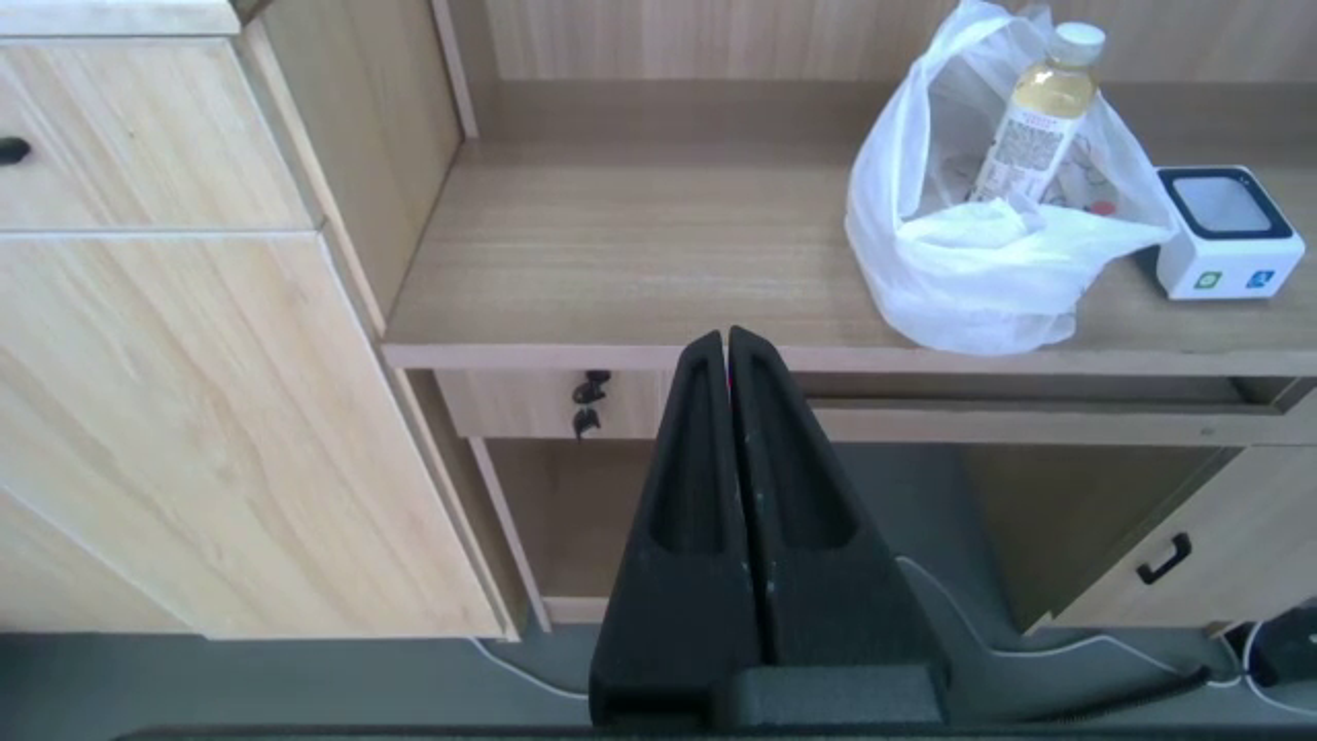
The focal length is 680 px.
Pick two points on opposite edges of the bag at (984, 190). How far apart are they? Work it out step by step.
Actual size ≈ 23.0 cm
Edge pixels: (906, 76), (1075, 324)
Size in the image = √((1075 - 906)² + (324 - 76)²) = 300 px
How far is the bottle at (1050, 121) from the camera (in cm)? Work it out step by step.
Actual size ≈ 5.5 cm
Edge pixels: (1012, 102), (1076, 135)
Size in the image = √((1076 - 1012)² + (135 - 102)²) = 72 px
Distance = focal length × actual size / size in the image = 680 × 5.5 / 72 = 51.9 cm
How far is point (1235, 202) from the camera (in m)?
0.533
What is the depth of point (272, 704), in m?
0.917
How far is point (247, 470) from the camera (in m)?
0.609
